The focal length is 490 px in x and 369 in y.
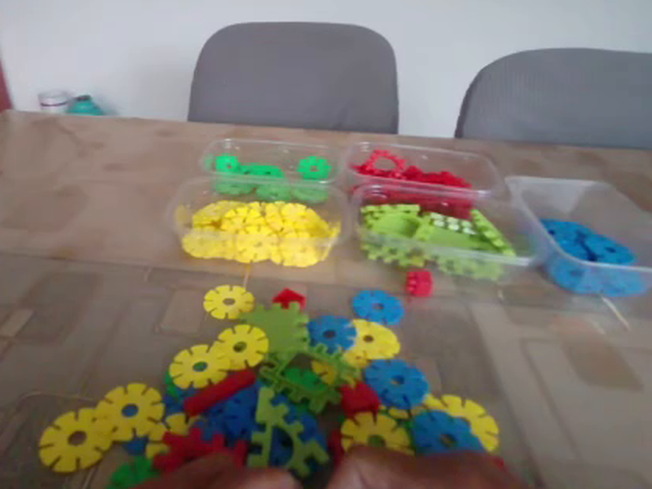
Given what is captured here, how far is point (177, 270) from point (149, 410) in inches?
5.84

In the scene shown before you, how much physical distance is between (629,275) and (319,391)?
30.5cm

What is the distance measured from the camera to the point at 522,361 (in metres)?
0.430

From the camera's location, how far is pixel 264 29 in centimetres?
83.7

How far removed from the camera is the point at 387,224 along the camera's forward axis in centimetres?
47.8

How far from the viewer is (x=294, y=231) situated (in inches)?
18.91

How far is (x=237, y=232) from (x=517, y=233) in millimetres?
273

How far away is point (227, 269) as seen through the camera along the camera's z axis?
463 mm

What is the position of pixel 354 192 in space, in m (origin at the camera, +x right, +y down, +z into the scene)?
(0.028, -0.070, 0.506)

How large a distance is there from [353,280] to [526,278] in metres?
0.154

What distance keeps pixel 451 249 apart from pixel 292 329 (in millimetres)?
173

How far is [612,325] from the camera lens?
471mm

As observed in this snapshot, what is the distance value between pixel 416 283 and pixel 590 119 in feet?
1.755

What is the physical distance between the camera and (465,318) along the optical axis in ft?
1.493

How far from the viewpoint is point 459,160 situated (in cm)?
60.3

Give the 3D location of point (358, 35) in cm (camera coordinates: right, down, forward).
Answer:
(6.9, -50.6, 83.7)

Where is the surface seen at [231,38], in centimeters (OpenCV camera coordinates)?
(-17.8, -52.4, 84.9)

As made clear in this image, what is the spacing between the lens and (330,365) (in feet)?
1.275
